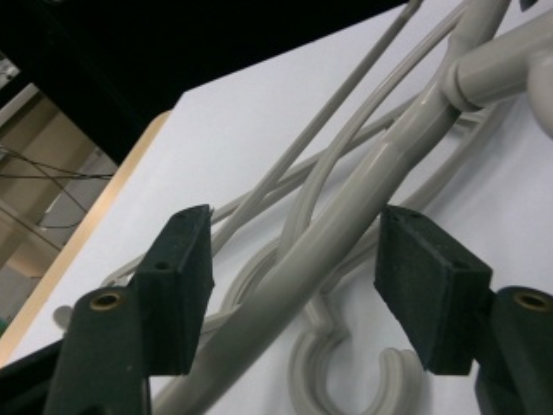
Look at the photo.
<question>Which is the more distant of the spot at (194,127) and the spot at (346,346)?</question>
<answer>the spot at (194,127)</answer>
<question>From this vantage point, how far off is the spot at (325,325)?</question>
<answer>20.8 cm</answer>
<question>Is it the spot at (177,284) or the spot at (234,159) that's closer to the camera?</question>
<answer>the spot at (177,284)</answer>
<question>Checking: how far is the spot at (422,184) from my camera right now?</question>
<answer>26.6 cm</answer>
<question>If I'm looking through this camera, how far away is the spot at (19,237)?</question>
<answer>145.6 cm</answer>
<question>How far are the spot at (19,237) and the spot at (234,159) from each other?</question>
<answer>144.1 cm</answer>
